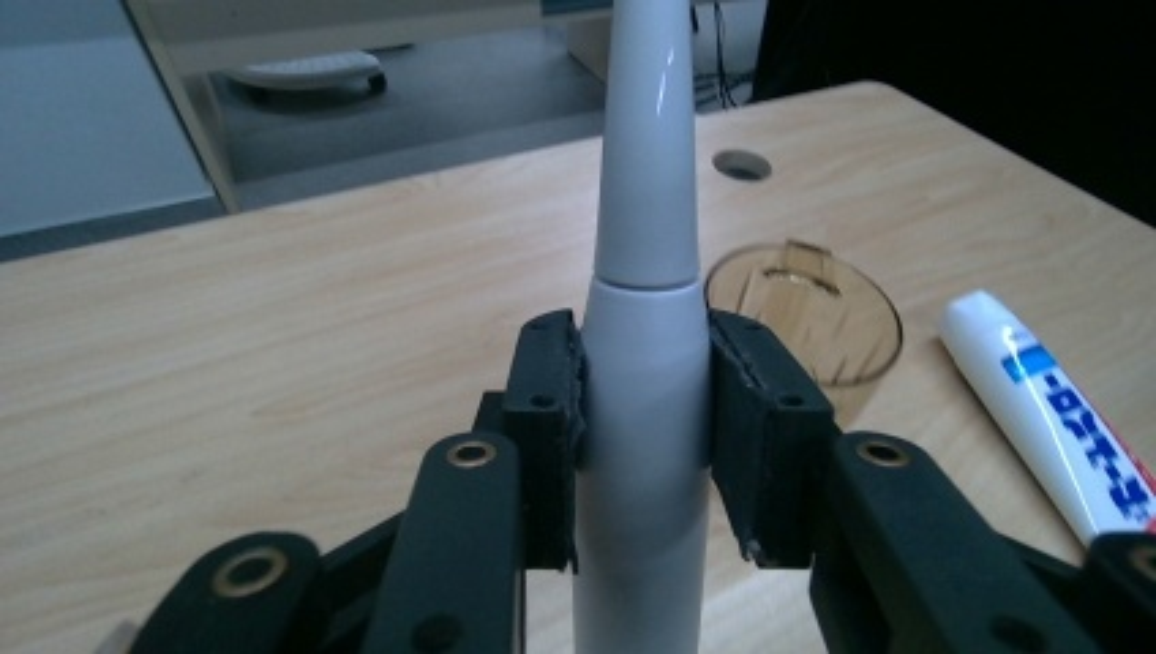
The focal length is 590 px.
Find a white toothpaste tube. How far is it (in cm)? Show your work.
Pixel: (1097, 483)
Endpoints: (1014, 443), (1081, 395)
Size in pixels = √((1081 - 1014)² + (443 - 395)²) = 82 px
True size ≈ 4.1 cm
Distance = focal length × true size / size in pixels = 590 × 4.1 / 82 = 29.5 cm
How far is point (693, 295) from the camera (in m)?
0.091
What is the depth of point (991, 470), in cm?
30.1
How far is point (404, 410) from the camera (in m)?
0.307
